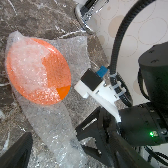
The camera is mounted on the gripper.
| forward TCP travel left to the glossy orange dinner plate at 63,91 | 13.9 cm |
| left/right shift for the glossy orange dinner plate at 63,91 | 1.7 cm left |
